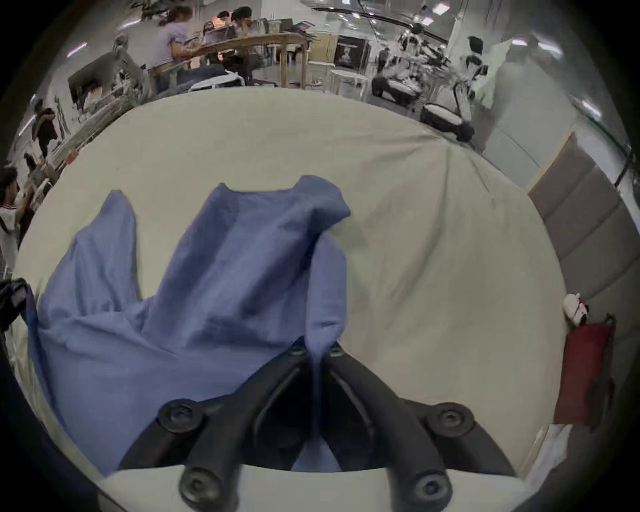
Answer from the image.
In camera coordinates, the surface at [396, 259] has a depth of 17.7 centimetres.
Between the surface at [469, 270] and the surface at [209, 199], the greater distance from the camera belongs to the surface at [469, 270].
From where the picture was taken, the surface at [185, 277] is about 11.9 centimetres away.
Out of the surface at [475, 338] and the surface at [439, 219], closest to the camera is the surface at [475, 338].
